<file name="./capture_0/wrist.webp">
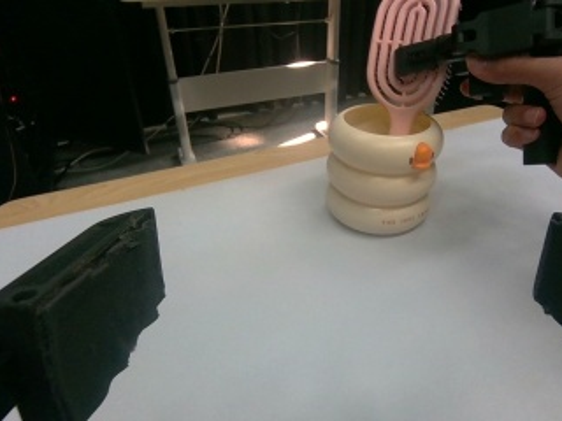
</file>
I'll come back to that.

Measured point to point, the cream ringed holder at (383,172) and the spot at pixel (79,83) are 1714 mm apart.
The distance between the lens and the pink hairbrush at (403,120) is 335 mm.
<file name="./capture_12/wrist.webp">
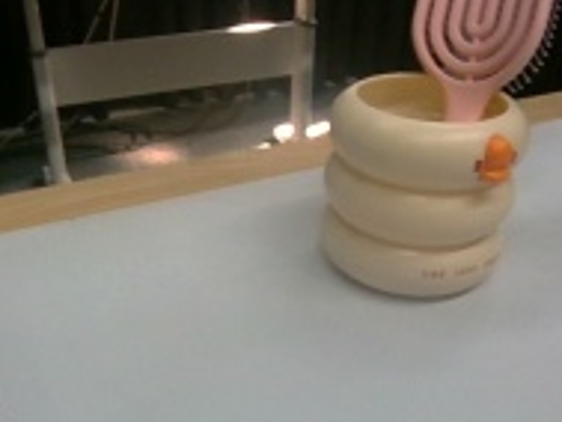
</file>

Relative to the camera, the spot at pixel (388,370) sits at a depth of 300 mm.
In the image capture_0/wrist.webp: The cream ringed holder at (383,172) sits 308 mm from the camera.
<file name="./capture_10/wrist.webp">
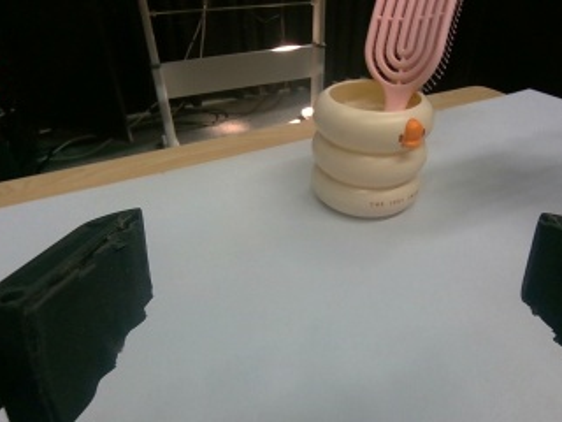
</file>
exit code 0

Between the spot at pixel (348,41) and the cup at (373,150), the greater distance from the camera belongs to the spot at pixel (348,41).
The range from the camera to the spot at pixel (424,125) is 289 mm.
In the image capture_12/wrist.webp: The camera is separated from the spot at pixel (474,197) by 319 mm.
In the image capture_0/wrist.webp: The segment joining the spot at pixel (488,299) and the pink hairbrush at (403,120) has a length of 167 mm.
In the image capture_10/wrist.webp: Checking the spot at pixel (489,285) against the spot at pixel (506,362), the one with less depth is the spot at pixel (506,362).
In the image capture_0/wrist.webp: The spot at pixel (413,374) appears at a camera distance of 234 mm.
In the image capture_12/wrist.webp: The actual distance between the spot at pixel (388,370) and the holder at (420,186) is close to 89 mm.
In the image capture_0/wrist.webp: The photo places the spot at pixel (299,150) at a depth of 540 mm.
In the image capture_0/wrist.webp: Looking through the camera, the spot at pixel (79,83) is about 1664 mm away.
